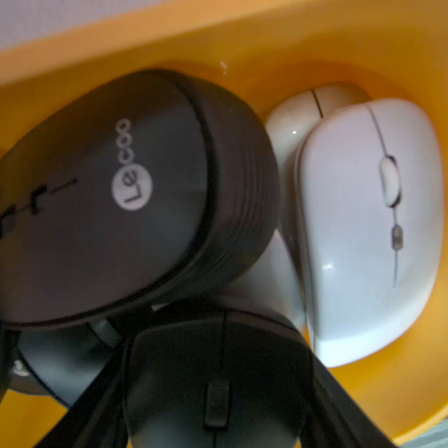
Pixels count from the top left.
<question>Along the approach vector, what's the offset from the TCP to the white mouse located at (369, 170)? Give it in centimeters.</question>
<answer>About 2.4cm.</answer>
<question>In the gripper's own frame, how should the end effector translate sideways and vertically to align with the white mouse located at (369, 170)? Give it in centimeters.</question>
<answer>5.6cm to the right, 6.3cm up.</answer>
